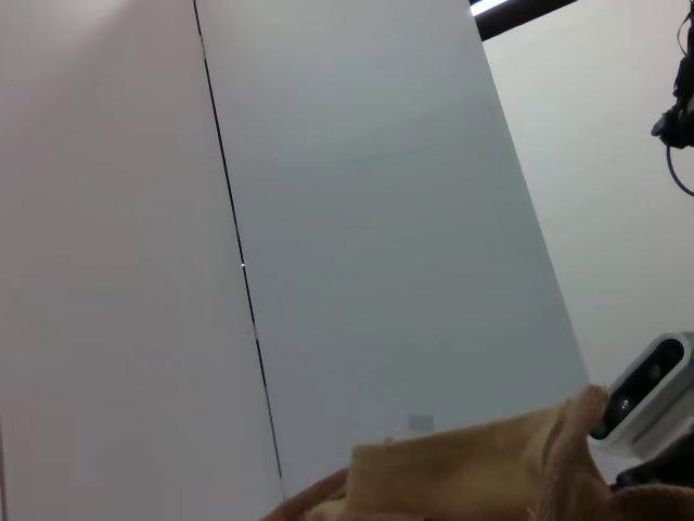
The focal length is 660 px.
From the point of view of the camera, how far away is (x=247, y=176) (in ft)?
3.169

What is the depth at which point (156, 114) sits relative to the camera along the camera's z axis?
85.6cm

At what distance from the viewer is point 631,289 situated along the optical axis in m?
1.873

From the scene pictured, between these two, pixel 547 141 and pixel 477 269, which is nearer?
pixel 477 269

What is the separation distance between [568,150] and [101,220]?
5.400 ft

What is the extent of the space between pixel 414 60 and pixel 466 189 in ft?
0.640

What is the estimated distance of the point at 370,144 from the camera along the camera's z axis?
35.35 inches

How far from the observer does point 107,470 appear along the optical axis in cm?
61.9

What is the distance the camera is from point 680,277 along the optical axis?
1.830 metres

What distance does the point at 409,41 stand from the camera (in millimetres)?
894

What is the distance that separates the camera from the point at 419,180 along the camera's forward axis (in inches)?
33.95

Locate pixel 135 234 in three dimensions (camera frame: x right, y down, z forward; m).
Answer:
(-0.231, -0.032, 0.748)

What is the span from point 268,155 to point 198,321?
0.282m

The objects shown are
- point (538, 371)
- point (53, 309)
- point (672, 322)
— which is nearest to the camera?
point (53, 309)

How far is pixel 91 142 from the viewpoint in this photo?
726 mm

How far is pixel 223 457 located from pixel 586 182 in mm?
1554

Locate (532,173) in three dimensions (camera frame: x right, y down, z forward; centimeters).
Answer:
(59.5, -27.9, 204.7)

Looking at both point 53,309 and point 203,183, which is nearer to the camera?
point 53,309

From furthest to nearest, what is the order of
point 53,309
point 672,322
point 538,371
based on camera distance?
point 672,322 > point 538,371 > point 53,309

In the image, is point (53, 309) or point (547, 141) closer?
point (53, 309)

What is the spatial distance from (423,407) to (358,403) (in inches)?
3.36

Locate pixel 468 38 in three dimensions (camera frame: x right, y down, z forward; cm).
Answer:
(16.7, -29.1, 86.2)

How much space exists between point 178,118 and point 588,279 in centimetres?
140.8
